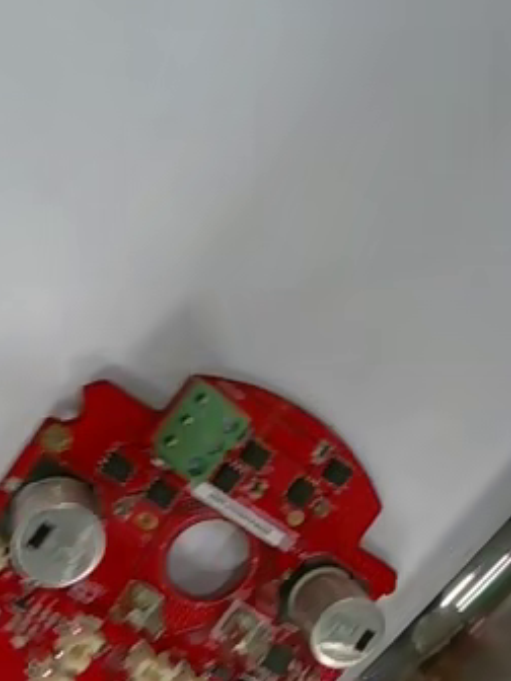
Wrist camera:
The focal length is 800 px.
(1) Are the camera and pixel (63, 578) separated by more than 7 cm?
Solution: yes
(2) Do you have the round red circuit board in sight?
Solution: yes
(3) What's the distance from my viewpoint to pixel (487, 250)? Roughly is fine.
Solution: 16 cm
